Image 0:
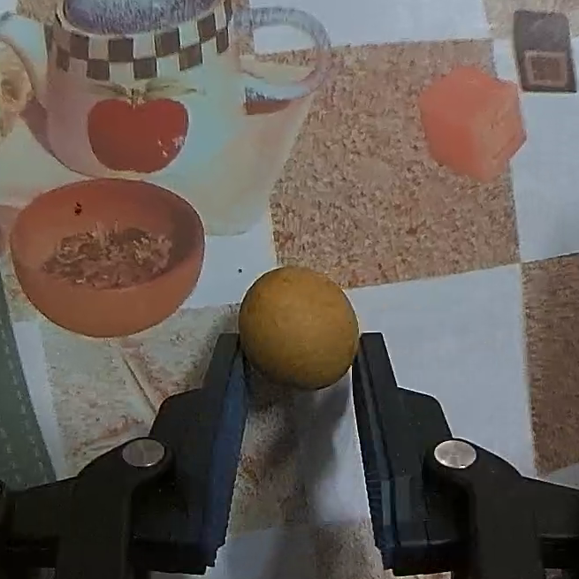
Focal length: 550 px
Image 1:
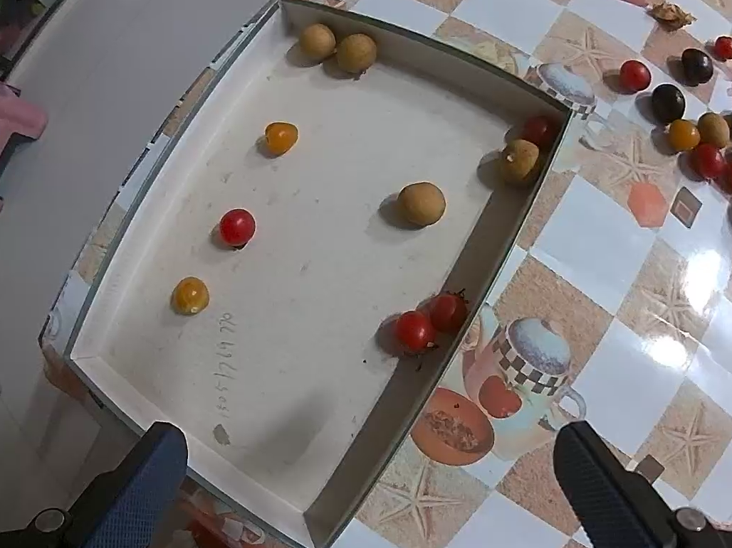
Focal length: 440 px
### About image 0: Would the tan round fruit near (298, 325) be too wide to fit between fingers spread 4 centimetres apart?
Nope

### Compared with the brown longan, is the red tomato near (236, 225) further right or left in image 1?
Left

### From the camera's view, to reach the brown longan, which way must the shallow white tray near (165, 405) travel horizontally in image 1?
Right

